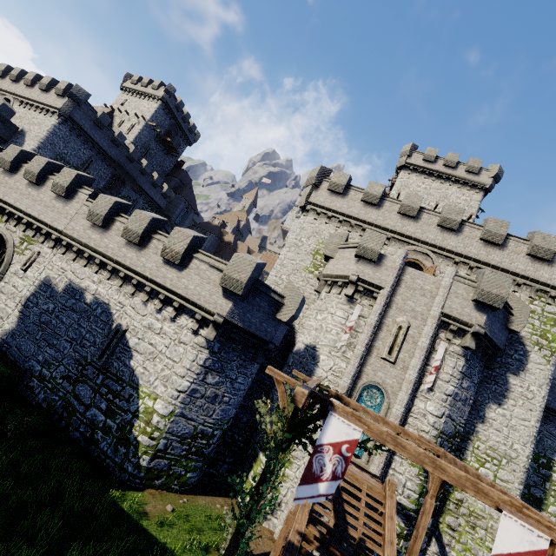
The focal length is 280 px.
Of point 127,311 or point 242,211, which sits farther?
point 242,211

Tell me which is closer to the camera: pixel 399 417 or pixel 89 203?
pixel 399 417

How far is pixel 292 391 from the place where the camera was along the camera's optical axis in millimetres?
16906

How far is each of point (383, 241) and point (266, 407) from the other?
13448 mm

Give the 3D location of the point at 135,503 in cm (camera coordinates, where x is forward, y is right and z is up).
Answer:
(1168, -597, -947)

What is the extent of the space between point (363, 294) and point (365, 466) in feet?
30.3

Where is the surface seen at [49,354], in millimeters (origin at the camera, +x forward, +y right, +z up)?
(15195, -12465, -4202)

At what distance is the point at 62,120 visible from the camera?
3197 centimetres

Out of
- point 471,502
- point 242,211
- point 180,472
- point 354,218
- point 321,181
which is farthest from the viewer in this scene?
point 242,211

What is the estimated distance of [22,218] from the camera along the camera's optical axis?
61.8ft

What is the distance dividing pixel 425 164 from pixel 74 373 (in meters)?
40.5

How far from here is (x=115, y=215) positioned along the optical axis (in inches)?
672

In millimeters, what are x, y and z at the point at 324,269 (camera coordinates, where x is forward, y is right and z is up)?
(20141, 3367, 598)

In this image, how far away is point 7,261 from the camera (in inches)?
694

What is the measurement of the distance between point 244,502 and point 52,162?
76.9ft

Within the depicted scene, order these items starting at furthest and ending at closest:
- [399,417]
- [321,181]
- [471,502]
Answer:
[321,181], [471,502], [399,417]

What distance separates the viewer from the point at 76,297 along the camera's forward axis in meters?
16.1

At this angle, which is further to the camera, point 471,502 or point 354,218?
point 354,218

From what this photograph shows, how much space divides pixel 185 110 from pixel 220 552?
61.5 m

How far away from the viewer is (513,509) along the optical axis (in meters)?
5.80

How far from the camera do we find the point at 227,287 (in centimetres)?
1373

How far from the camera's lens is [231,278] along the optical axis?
13.6m

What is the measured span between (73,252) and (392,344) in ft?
65.8
